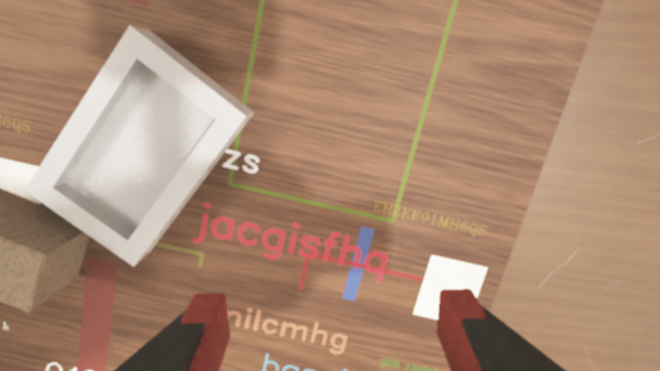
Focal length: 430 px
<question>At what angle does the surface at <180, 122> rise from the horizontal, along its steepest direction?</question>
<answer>approximately 0°</answer>
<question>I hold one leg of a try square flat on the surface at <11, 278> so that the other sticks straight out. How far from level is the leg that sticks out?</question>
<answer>approximately 90°</answer>
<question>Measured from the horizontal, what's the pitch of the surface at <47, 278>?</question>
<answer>approximately 90°</answer>
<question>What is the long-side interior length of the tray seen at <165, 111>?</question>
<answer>approximately 62 mm</answer>
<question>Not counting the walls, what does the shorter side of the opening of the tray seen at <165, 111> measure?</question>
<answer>approximately 35 mm</answer>
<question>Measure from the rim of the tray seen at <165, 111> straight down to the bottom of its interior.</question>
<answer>approximately 8 mm</answer>
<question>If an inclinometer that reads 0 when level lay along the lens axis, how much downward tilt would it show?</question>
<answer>approximately 76°</answer>
